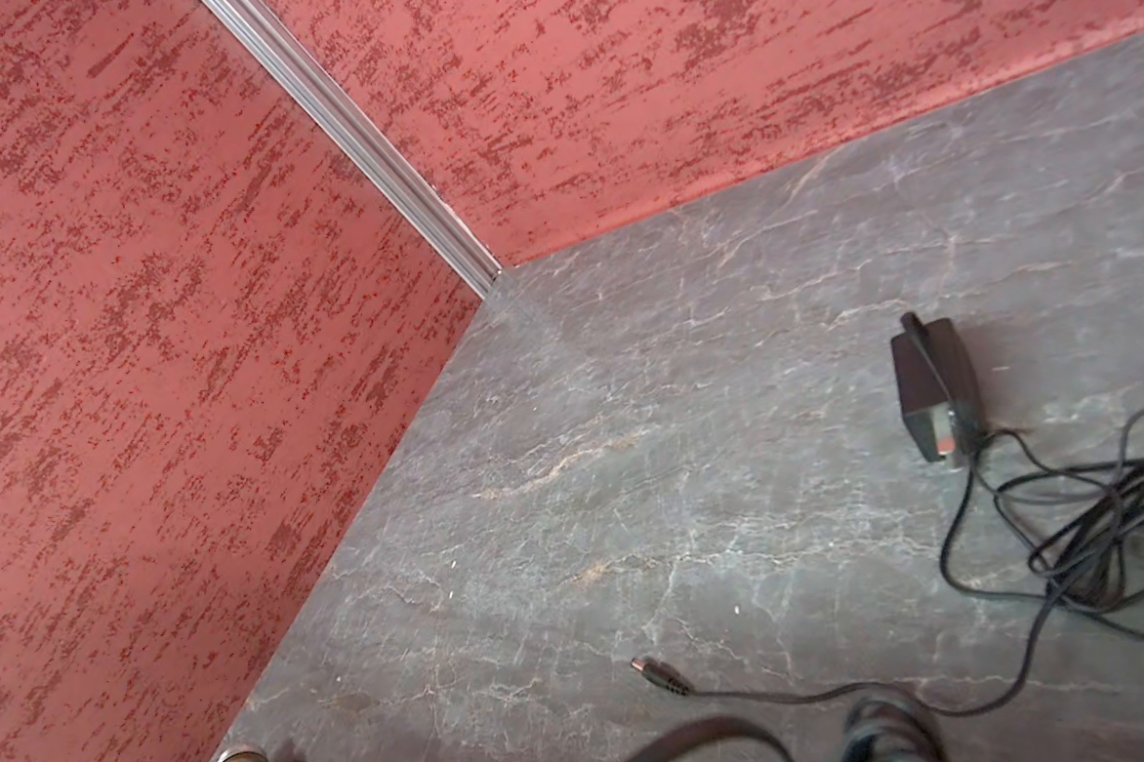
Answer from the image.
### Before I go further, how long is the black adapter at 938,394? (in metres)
0.063 m

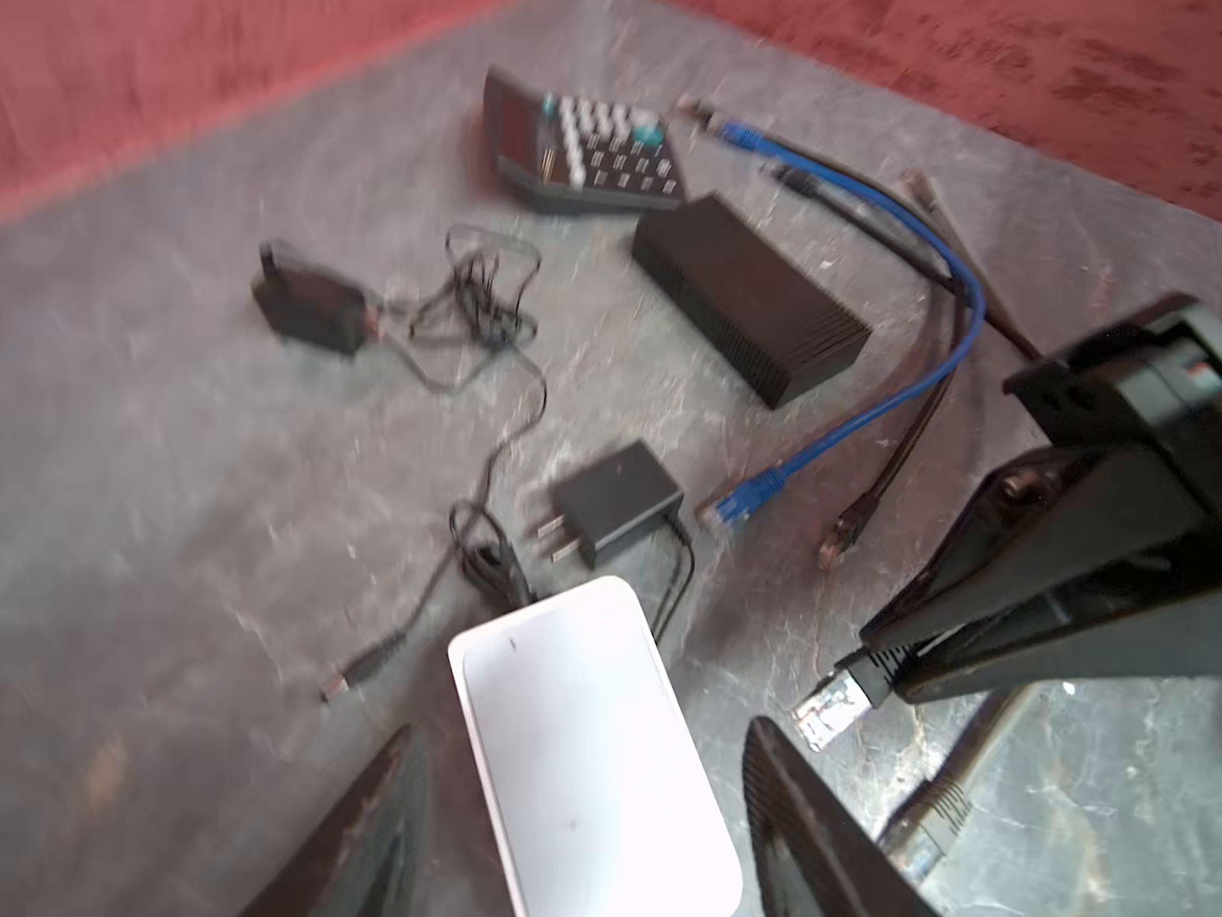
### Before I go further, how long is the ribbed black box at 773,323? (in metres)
0.139 m

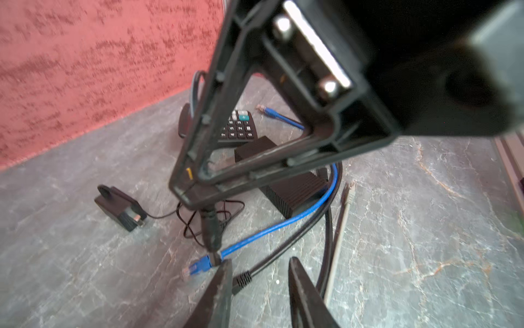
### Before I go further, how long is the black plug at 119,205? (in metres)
0.068 m

